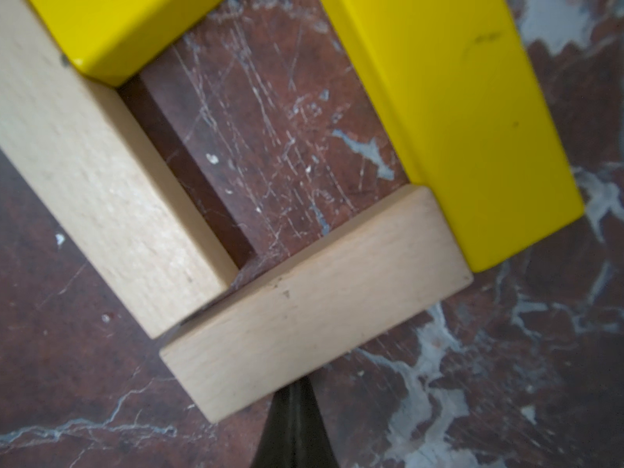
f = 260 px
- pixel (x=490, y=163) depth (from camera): 0.069 m
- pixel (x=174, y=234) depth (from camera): 0.070 m
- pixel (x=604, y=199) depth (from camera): 0.087 m
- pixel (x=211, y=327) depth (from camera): 0.076 m
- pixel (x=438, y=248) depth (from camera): 0.073 m
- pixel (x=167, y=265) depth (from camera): 0.072 m
